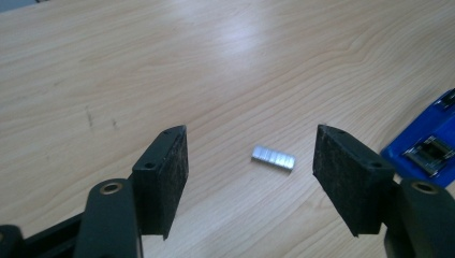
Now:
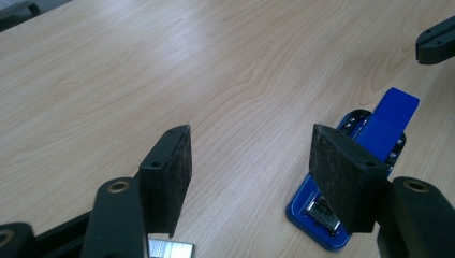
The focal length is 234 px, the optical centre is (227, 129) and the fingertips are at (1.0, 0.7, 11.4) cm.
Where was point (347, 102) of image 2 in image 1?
[448, 81]
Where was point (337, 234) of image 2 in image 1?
[437, 177]
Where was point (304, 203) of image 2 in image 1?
[403, 147]
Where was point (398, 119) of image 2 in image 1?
out of view
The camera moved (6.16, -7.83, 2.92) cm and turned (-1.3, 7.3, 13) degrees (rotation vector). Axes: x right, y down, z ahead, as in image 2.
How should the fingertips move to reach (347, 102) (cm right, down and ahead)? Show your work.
Match in image 1: (448, 81)
Lens distortion: small
Corrected for the turn = (448, 81) rotated by (1.3, -7.3, -13) degrees = (384, 39)
Shift in y = 39 - 102 = -63 px
Pixels from centre = 39 - 129 = -90 px
Depth = (focal length * move down - pixels from centre * move ahead) / shift = (234 * (-7.83) - (-90) * 2.92) / (-63) = (-1832.22 - (-262.8)) / (-63) = -1569.42 / (-63) = 24.9 cm
Right of the camera = (x - centre x) * depth / focal length = (347 - 227) * 24.9 / 234 = 12.8 cm
Down from the camera = (y - centre y) * depth / focal length = (102 - 129) * 24.9 / 234 = -2.9 cm
From the fingertips = (right, down, depth) - fingertips = (12.8, -2.9, 24.9) - (1.0, 0.7, 11.4) = (11.8, -3.6, 13.5) cm
If I closed now, would that point be between the fingertips? no
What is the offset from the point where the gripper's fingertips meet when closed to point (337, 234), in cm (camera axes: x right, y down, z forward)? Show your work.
Match in image 1: (437, 177)
Lens distortion: small
Corrected for the turn = (437, 177) rotated by (1.3, -7.3, -13) degrees = (392, 127)
Shift in y = 127 - 234 = -107 px
Pixels from centre = 127 - 129 = -2 px
Depth = (focal length * move down - pixels from centre * move ahead) / shift = (234 * (-7.83) - (-2) * 2.92) / (-107) = (-1832.22 - (-5.84)) / (-107) = -1826.38 / (-107) = 17.1 cm
Right of the camera ≈ 8.1 cm
Down from the camera ≈ 7.8 cm
From the fingertips = (right, down, depth) - fingertips = (8.1, 7.8, 17.1) - (1.0, 0.7, 11.4) = (7.1, 7.1, 5.7) cm
If I closed now, would that point be between the fingertips? no
